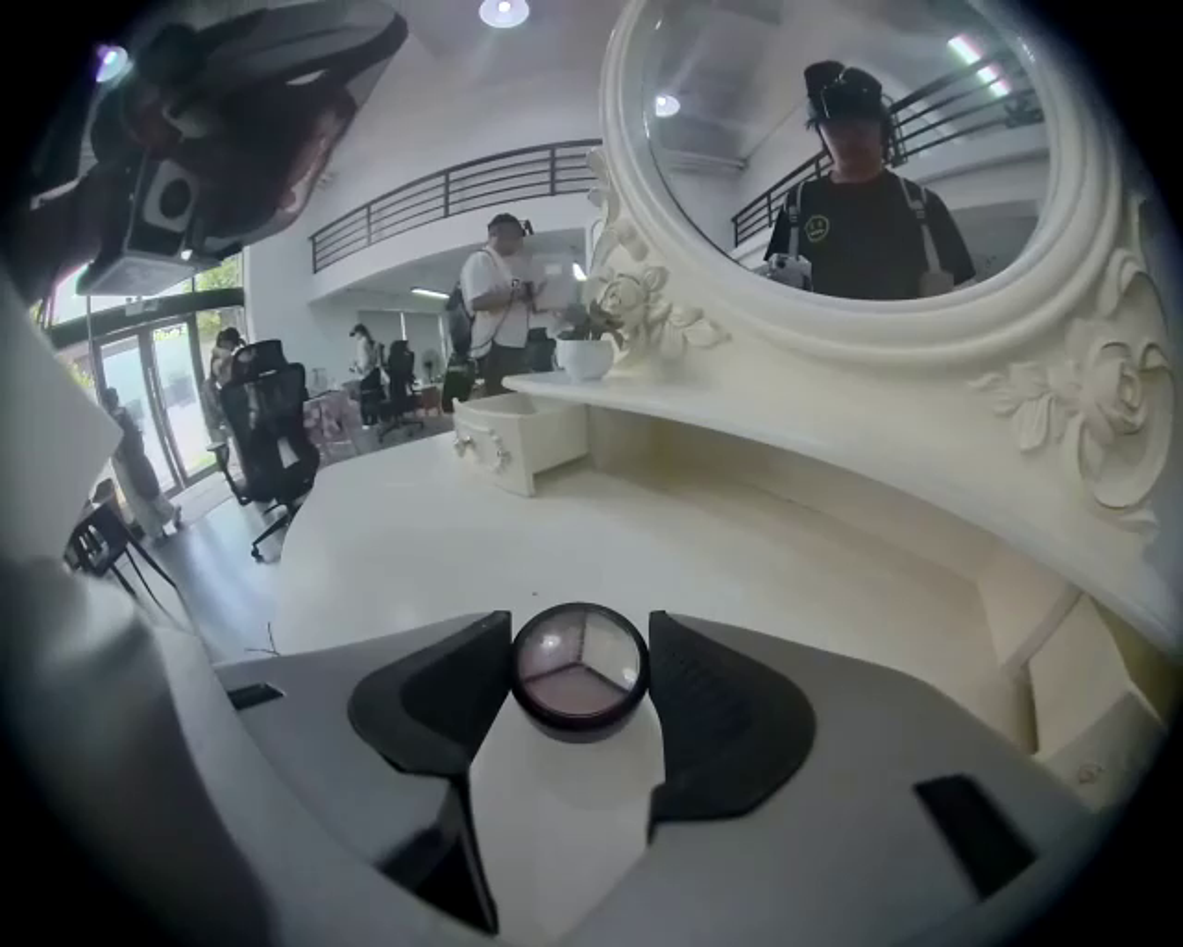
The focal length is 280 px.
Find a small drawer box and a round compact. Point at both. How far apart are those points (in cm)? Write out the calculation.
Small drawer box: at (511, 435), depth ≈ 23.0 cm
Round compact: at (581, 659), depth ≈ 8.5 cm
Offset in the image plane ≈ 11.5 cm
Depth offset = 23.0 − 8.5 = 14.5 cm
Total distance = √(offset in the image plane² + depth offset²) = √(11.5² + 14.5²) = 18.5 cm
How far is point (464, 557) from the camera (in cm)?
17.9
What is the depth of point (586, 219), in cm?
223.9
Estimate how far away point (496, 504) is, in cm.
24.2
